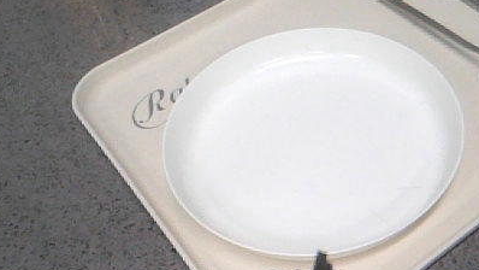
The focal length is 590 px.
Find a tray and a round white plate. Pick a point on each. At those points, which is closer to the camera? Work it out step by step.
Tray: at (124, 99), depth ≈ 42.1 cm
Round white plate: at (314, 141), depth ≈ 37.9 cm
Depths: 37.9 < 42.1
Closer to the camera: round white plate
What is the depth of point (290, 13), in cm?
46.7
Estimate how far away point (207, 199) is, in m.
0.357
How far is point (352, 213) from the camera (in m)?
0.343
